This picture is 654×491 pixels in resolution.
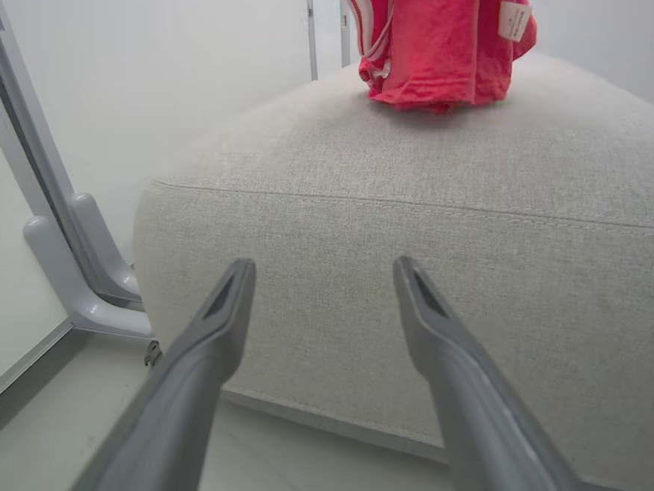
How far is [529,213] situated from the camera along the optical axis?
0.748 feet

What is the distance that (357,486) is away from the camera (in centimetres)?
41.1

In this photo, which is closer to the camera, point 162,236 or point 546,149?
point 546,149

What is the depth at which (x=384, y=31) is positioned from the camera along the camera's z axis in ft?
0.983

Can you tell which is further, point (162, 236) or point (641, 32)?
point (641, 32)

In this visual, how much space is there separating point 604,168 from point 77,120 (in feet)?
2.152

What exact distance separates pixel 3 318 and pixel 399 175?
1.779 feet

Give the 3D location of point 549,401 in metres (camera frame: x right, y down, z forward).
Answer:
(0.158, 0.111, 0.252)

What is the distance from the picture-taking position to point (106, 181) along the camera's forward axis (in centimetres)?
61.0

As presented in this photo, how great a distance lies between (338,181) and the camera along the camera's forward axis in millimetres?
274

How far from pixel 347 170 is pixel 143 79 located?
1.834 feet

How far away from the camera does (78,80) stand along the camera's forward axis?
53.4cm

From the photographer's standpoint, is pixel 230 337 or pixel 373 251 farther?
pixel 373 251

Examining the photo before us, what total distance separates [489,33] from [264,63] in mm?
875

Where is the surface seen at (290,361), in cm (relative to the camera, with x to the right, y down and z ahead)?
(-3.2, 10.4, 32.8)

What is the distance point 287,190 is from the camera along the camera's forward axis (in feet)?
0.928

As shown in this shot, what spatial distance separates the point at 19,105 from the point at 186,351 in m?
0.575

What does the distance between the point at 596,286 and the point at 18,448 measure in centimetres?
67.4

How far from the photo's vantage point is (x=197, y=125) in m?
0.802

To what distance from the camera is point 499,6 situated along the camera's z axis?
0.899ft

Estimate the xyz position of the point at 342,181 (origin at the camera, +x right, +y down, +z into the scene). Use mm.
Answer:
(12, -49, 273)

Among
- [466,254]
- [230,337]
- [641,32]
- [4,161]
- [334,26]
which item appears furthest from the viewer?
[334,26]

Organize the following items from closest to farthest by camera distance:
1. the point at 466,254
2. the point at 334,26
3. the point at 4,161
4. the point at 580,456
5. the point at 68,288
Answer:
the point at 466,254
the point at 580,456
the point at 4,161
the point at 68,288
the point at 334,26
